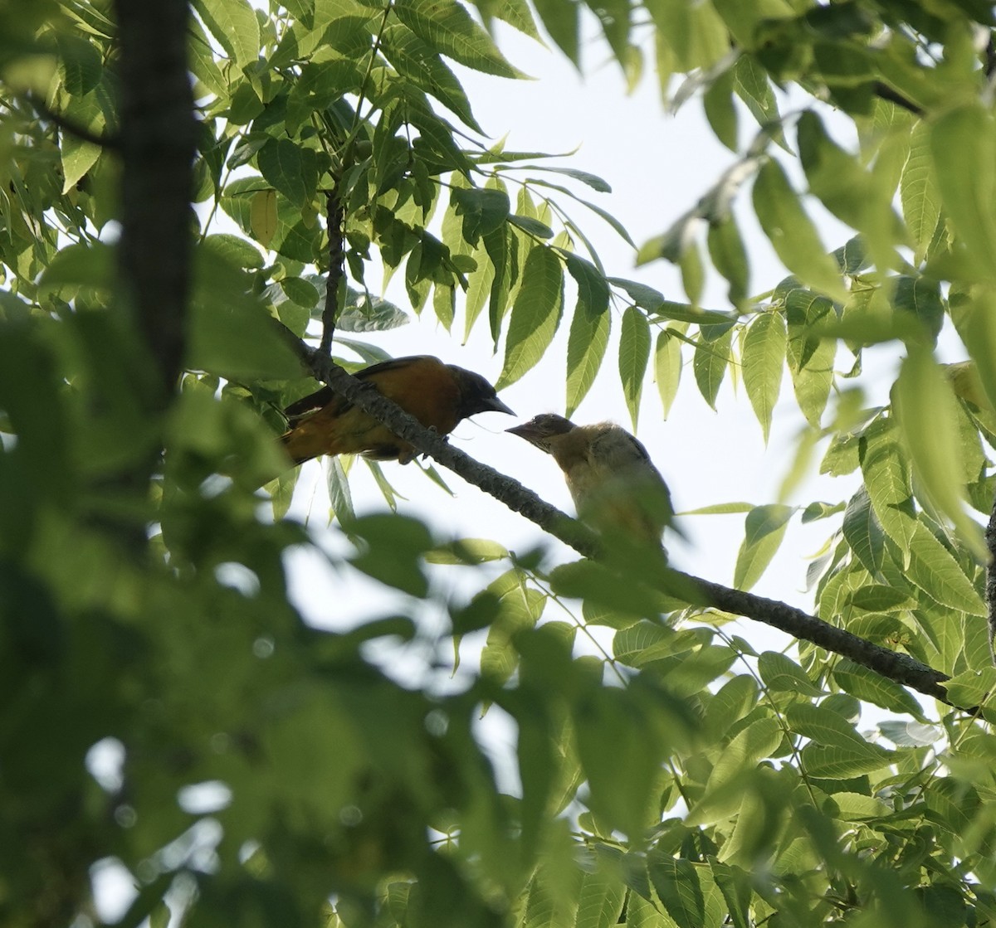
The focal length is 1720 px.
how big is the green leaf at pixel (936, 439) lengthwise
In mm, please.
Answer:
92 millimetres
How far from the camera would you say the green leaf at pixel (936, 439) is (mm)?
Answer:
715 millimetres
